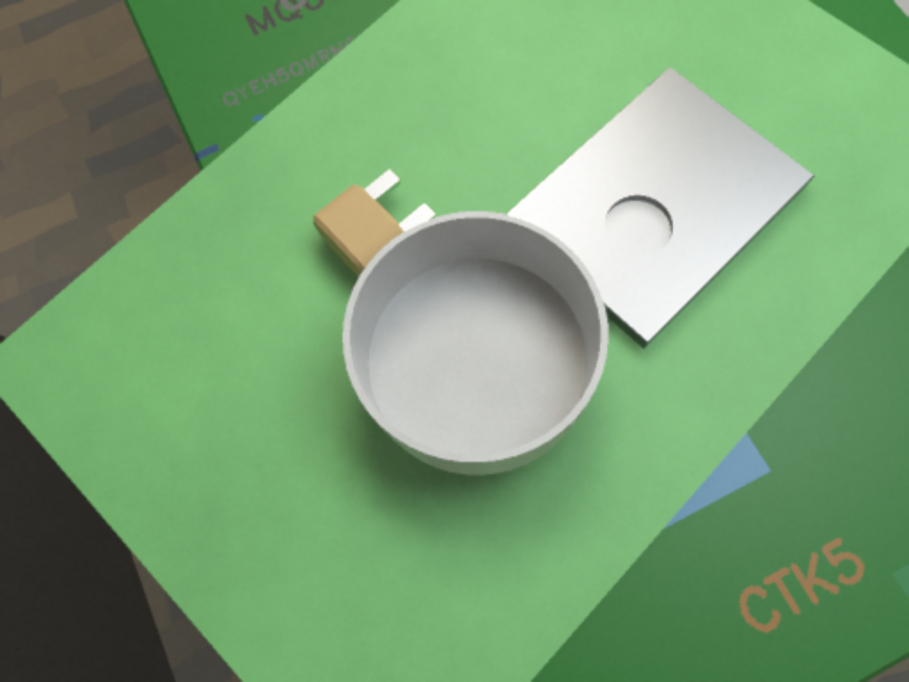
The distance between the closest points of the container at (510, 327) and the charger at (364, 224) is 0.006 m.
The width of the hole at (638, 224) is 0.027 m.
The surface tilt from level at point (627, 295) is 0°.
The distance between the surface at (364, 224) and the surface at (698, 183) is 0.136 m.
